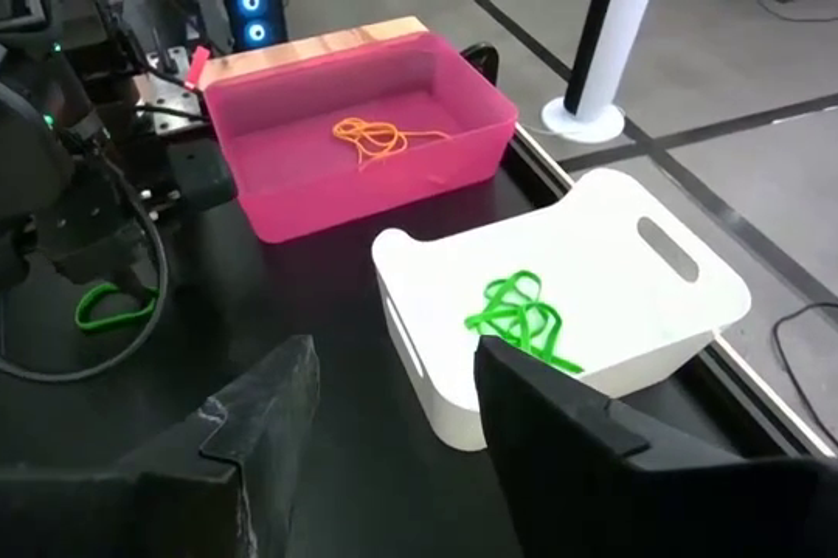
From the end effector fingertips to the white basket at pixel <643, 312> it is 12.2 in.
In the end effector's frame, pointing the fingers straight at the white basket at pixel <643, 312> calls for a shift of 7.5 in to the right and 3.6 in down.
